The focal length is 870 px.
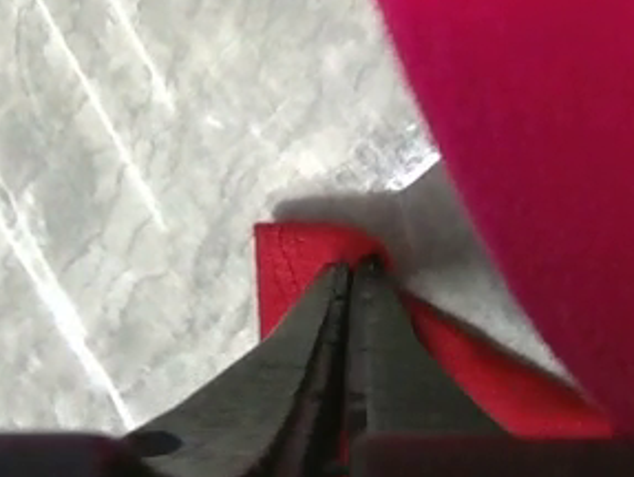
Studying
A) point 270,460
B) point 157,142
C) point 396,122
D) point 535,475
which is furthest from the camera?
point 157,142

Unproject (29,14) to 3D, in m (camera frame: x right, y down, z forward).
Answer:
(-0.056, -0.044, 0.172)

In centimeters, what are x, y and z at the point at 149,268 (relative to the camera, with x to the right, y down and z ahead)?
(-3.5, 0.6, 18.6)

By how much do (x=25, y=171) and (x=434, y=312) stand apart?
0.311 feet

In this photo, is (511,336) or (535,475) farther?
(511,336)

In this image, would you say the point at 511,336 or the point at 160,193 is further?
the point at 160,193

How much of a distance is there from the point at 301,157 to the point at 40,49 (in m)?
0.060

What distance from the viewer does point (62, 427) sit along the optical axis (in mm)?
222

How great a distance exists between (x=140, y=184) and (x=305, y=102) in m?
0.044

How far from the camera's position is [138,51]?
164mm

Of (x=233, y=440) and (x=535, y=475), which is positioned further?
(x=233, y=440)

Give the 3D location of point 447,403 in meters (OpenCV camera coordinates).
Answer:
(0.013, 0.016, 0.087)

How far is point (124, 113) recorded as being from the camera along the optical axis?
17.1cm

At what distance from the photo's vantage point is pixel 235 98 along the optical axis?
15.8cm

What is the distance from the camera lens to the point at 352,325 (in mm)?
117

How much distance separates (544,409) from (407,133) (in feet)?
0.176

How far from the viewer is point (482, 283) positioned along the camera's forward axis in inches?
5.86

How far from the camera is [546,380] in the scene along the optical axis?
0.154 meters

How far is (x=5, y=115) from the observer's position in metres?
0.187

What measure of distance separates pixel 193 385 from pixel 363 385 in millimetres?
107

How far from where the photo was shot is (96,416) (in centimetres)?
21.5

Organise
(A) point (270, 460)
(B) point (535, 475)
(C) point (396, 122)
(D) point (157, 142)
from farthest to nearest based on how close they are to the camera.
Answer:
(D) point (157, 142), (C) point (396, 122), (A) point (270, 460), (B) point (535, 475)
